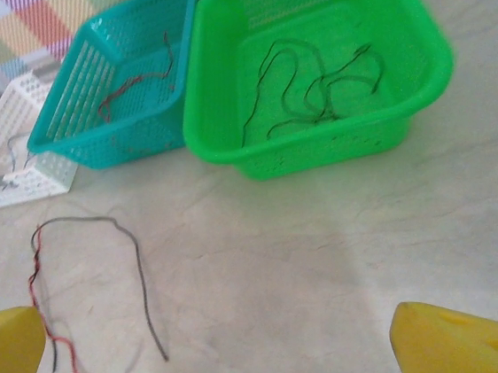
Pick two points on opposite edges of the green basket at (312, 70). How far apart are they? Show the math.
Actual span ≈ 27.6 cm
Opposite edges: (188, 78), (449, 78)
Span in the image = 449 − 188 = 261 px
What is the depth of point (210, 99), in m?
0.45
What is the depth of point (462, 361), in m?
0.07
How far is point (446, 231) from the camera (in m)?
0.32
